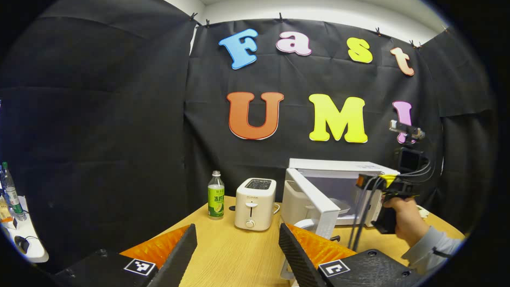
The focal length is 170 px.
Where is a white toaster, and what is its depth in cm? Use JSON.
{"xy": [257, 188], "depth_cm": 54.4}
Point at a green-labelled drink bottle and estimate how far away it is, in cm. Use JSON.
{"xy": [215, 186], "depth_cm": 56.9}
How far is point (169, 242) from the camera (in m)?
0.105
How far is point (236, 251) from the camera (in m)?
0.397
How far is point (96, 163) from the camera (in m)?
0.515
